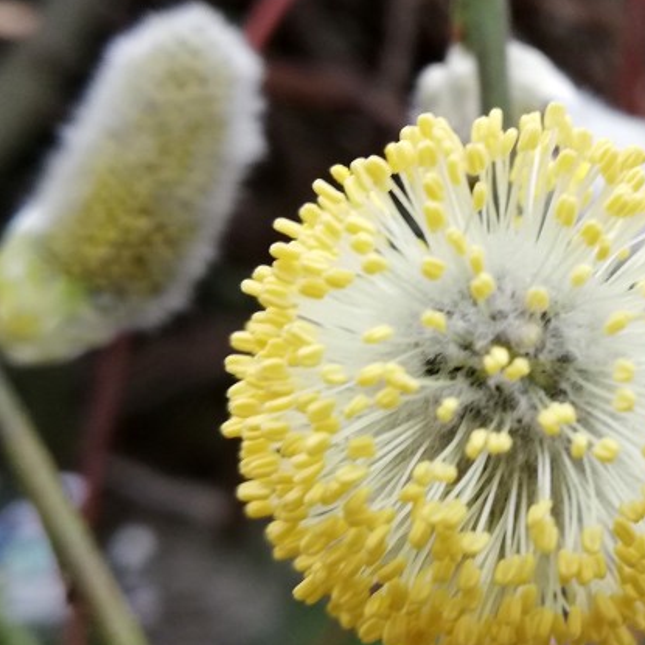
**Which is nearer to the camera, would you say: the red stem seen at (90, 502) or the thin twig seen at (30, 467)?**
the thin twig

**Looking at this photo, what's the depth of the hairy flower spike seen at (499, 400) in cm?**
5.7 cm

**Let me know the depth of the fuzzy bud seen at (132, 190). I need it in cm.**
7.1 cm

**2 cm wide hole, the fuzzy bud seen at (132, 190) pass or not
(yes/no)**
yes

